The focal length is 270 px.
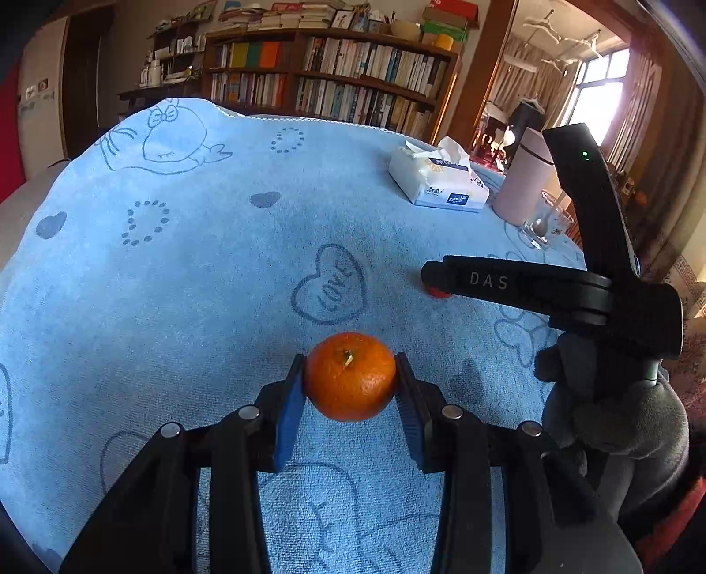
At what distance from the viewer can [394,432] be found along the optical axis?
0.473ft

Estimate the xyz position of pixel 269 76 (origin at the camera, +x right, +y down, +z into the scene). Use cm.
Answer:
(-47.7, -127.2, 118.5)

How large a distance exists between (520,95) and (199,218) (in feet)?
17.367

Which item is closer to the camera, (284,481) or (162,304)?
(284,481)

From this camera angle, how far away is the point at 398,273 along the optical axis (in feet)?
0.766

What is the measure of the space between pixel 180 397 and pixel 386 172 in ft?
1.201

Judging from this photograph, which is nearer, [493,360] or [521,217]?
[493,360]

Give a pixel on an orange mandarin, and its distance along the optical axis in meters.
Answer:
[350, 376], 0.097 meters

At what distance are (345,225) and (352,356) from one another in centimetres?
17.7

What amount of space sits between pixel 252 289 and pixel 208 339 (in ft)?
0.162

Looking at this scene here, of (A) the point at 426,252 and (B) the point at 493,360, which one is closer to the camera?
(B) the point at 493,360

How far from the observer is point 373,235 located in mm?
256

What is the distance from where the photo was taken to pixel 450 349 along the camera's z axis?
0.193 m

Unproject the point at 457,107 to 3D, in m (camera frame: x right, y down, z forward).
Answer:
(0.550, -0.939, 1.080)

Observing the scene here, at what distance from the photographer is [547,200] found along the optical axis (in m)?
0.332

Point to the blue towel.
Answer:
[199, 274]

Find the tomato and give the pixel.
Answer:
(437,292)

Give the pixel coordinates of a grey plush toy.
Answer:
(618, 420)

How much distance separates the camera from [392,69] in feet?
3.139

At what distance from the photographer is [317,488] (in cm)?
11.4

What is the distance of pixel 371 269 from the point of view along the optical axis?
0.750 ft
